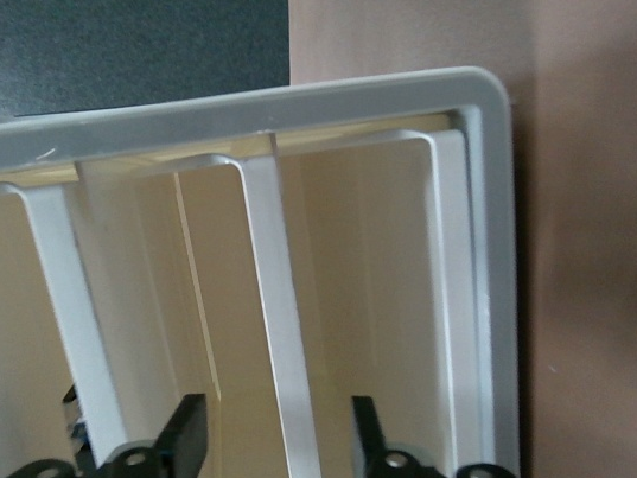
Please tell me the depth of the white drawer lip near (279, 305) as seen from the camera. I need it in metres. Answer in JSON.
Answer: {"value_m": 0.154}
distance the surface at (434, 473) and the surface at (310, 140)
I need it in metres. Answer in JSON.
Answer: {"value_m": 0.109}
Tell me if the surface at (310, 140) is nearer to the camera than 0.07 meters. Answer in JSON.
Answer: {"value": false}
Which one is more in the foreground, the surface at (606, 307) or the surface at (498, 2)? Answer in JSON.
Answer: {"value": "surface at (606, 307)"}
